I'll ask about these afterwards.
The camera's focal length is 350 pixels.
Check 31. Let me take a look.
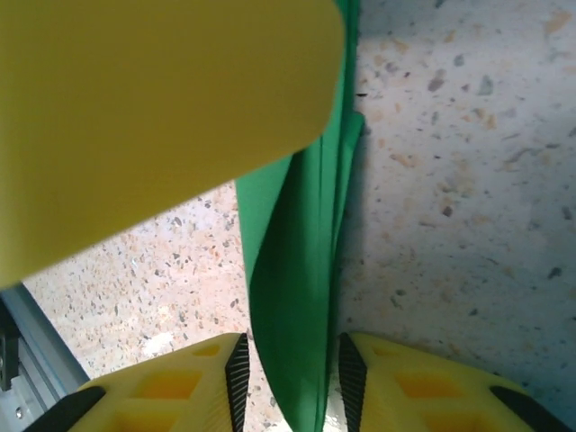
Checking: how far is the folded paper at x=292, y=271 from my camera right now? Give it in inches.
3.8
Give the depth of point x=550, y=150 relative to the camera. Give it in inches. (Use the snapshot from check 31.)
2.5
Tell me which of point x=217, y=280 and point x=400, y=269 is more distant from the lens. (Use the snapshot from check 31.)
point x=217, y=280
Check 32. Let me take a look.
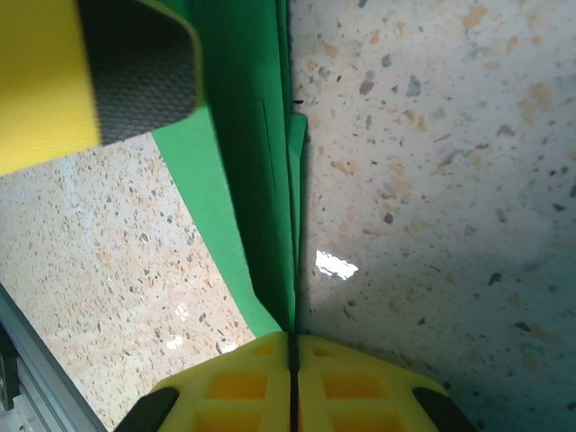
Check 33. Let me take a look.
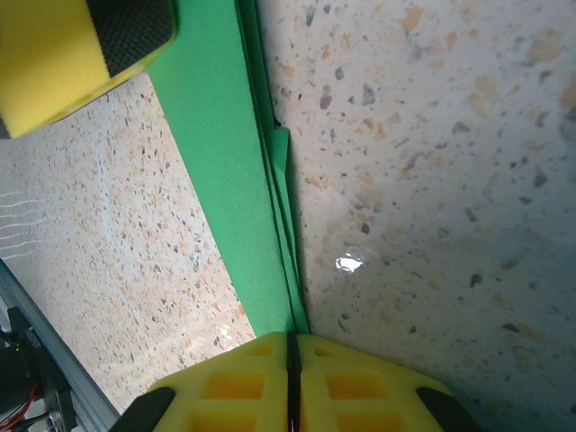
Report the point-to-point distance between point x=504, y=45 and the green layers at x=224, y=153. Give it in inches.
2.6
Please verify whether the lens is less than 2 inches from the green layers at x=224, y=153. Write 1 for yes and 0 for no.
0
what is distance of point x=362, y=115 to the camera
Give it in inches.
2.6
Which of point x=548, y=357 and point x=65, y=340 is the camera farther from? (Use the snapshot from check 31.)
point x=65, y=340
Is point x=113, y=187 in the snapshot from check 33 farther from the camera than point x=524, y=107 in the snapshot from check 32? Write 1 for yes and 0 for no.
1
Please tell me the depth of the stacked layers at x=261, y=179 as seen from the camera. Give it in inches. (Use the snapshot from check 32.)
3.3
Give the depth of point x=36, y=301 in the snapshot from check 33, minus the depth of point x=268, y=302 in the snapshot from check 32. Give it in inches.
10.2
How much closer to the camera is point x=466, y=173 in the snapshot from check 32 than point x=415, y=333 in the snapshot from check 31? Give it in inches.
0.8
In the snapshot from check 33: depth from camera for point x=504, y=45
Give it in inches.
2.0
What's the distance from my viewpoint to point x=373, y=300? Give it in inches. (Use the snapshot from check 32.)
3.1
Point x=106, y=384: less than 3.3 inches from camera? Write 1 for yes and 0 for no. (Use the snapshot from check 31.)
1
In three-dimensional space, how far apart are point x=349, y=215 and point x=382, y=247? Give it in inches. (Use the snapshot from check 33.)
0.4
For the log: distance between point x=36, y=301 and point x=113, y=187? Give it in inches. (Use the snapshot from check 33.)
11.0
